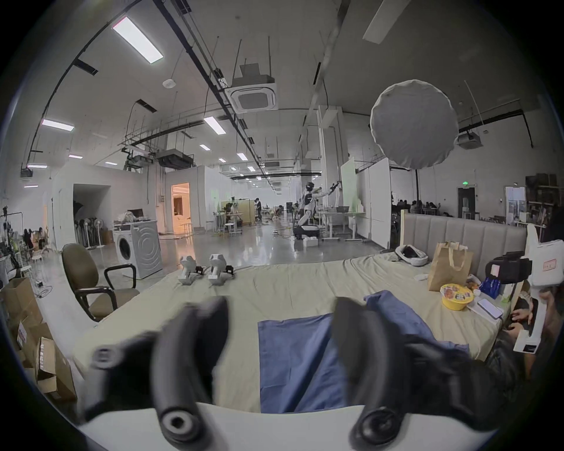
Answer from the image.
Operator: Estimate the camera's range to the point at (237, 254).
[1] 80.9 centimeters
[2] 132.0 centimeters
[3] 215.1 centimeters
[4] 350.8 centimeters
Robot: 4
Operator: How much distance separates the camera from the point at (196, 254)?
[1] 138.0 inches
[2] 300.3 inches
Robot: 1
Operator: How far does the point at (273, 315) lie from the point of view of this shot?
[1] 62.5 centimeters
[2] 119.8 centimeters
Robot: 1
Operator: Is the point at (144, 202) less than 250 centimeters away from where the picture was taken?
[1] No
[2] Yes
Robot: 1
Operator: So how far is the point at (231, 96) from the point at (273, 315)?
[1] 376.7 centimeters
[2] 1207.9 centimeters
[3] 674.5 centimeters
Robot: 1
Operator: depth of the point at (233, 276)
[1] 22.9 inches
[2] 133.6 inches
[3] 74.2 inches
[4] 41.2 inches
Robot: 4
